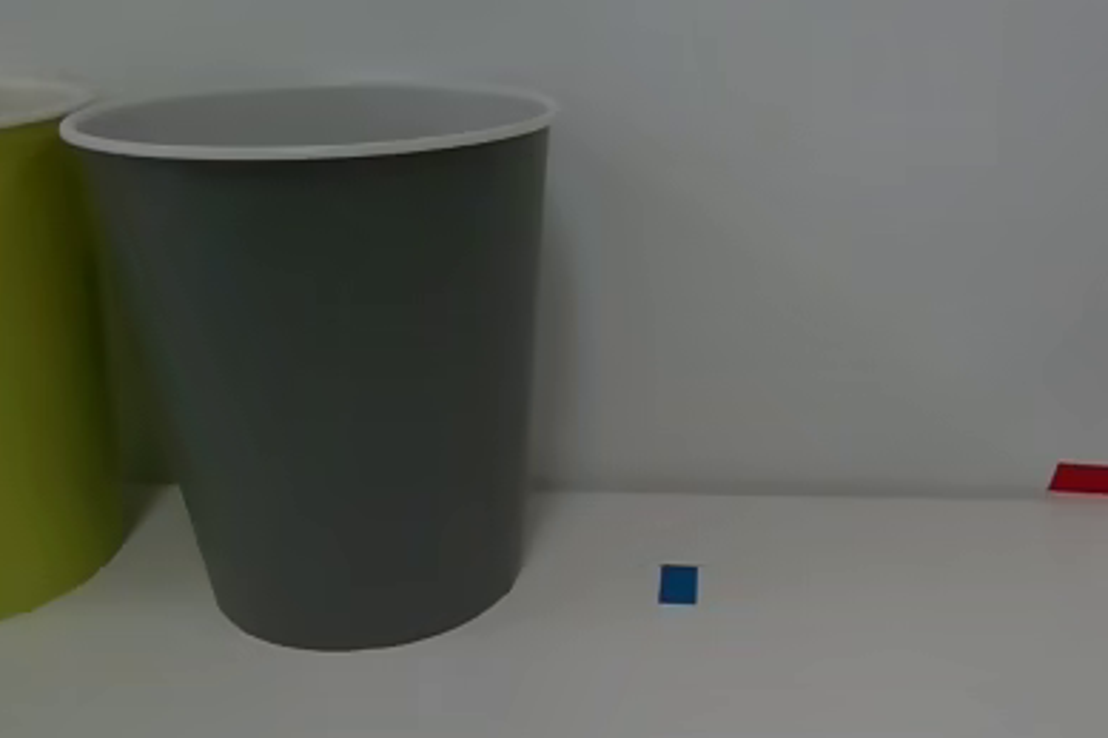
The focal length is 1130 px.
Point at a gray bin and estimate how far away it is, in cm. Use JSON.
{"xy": [331, 366], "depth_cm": 45.1}
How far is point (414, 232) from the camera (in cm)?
42.8
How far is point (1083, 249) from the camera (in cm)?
56.1
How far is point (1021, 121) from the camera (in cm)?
53.9
